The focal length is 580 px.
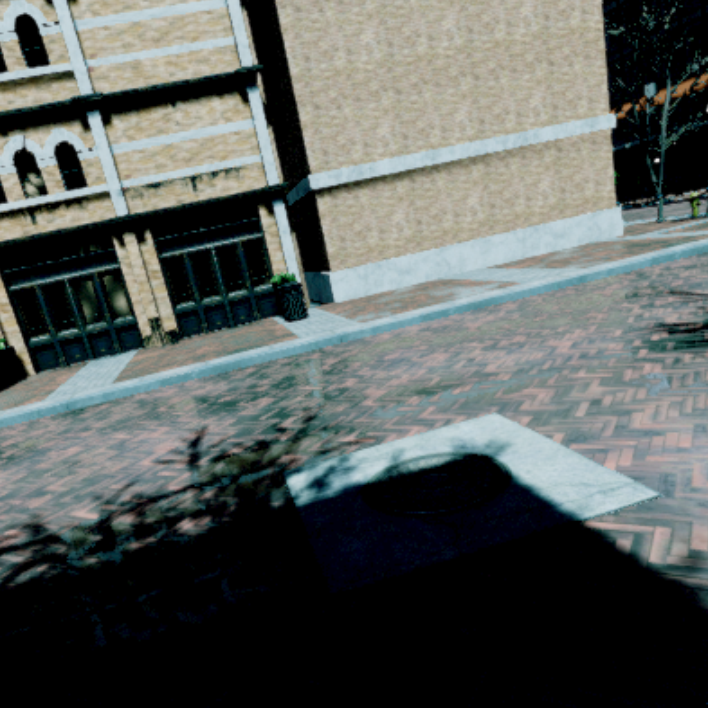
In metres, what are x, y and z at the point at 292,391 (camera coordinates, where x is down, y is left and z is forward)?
(0.55, 0.85, 7.86)

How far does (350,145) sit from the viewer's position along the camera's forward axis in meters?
16.4

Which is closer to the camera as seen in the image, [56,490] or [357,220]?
[56,490]

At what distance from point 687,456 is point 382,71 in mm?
14983

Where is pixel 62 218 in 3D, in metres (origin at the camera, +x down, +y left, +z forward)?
(-3.38, 7.45, 14.75)

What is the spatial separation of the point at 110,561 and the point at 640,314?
7.39 metres

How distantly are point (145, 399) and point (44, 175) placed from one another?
8.41 m

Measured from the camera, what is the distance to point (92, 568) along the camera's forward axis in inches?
153

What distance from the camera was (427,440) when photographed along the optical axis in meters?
5.06

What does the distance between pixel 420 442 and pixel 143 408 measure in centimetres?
538

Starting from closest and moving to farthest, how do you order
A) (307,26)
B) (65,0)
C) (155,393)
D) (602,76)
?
(155,393)
(65,0)
(307,26)
(602,76)

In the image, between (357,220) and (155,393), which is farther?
(357,220)

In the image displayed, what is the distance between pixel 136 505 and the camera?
16.1ft

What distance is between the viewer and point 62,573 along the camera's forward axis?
389cm

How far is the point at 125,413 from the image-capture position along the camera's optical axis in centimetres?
866

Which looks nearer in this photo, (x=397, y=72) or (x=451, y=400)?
(x=451, y=400)

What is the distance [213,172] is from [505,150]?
8.36 m

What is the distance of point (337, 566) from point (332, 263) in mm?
13885

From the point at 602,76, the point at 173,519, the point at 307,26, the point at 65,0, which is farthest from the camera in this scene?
the point at 602,76

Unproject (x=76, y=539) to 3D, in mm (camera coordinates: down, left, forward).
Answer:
(1504, 2237, 4426)

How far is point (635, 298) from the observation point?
9.39 metres

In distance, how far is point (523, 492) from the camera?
379 cm

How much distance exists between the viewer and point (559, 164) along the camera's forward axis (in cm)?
1799
